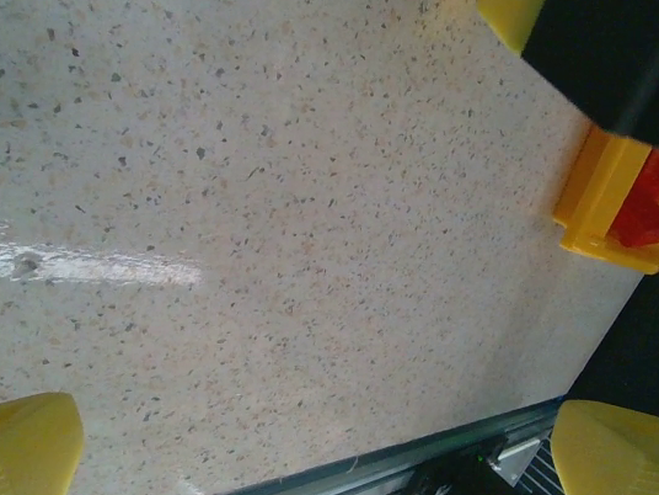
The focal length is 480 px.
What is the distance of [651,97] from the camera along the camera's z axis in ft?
0.40

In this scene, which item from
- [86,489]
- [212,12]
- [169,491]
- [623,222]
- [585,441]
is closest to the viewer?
[585,441]

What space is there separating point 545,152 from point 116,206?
11.24 inches

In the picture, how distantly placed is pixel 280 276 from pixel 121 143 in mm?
99

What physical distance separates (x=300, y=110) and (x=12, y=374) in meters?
0.14

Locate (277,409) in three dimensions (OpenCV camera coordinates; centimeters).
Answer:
(-3.0, 9.3, 27.5)

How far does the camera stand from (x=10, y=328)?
15.5 cm

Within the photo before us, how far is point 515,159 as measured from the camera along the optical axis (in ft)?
1.03

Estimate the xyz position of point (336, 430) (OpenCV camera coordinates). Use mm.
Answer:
(5, 127, 332)

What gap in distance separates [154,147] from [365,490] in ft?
1.22

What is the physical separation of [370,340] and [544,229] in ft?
0.61

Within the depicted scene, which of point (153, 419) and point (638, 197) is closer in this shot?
point (153, 419)

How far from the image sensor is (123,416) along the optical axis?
0.20 meters

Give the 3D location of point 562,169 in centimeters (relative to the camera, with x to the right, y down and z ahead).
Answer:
(17.4, -5.8, 36.5)

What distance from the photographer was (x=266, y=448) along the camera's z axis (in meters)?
0.29

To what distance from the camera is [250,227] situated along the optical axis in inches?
7.92

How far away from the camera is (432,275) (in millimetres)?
315

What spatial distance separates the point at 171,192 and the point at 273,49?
0.207 ft

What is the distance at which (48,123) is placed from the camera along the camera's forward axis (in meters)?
0.14

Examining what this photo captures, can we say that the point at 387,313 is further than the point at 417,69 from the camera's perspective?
Yes

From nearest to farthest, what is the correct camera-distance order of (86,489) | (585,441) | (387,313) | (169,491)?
(585,441), (86,489), (169,491), (387,313)

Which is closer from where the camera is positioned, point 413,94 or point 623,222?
point 413,94

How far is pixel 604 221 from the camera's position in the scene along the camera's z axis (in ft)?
1.15
